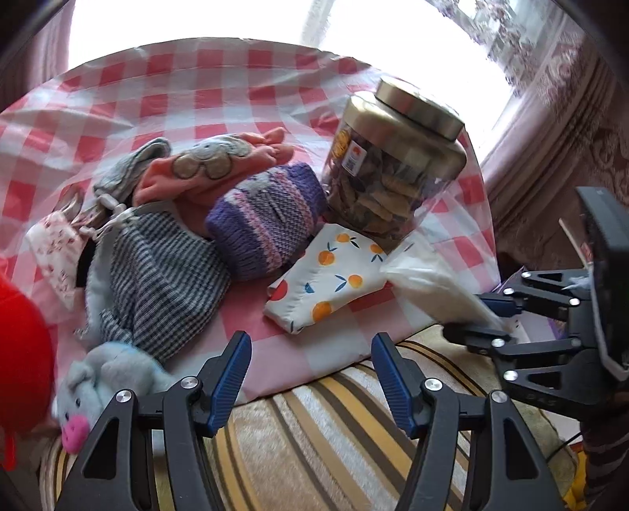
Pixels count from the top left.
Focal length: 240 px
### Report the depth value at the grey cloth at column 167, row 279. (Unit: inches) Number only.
5.8

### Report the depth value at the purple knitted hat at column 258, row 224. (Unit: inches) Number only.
7.2

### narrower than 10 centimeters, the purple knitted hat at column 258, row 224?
yes

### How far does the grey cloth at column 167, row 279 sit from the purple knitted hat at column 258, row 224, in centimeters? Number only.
8.0

